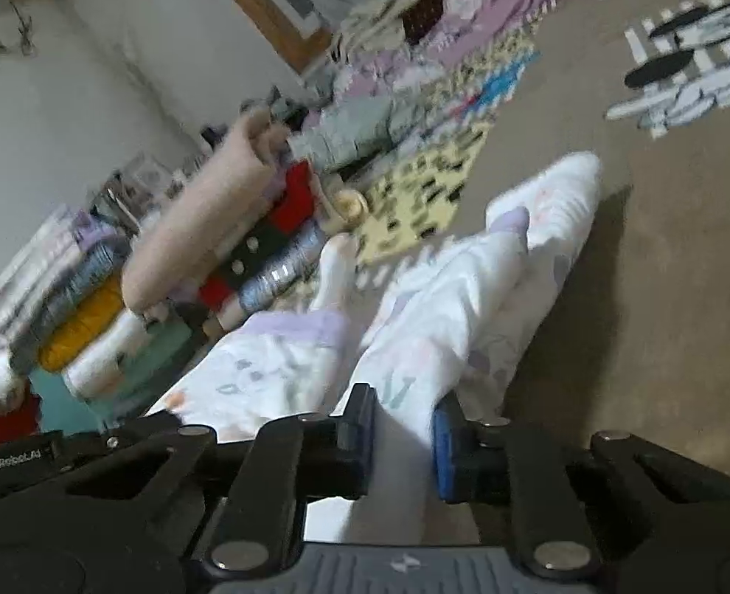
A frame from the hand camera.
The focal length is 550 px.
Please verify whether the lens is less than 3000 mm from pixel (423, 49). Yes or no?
Yes.

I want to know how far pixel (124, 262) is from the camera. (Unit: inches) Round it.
Roughly 27 in.

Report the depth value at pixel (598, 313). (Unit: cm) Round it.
Roughly 22 cm.

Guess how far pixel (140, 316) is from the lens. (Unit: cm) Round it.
Roughly 69 cm.

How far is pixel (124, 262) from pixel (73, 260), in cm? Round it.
Roughly 7 cm.

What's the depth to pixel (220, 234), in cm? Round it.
Roughly 61 cm.

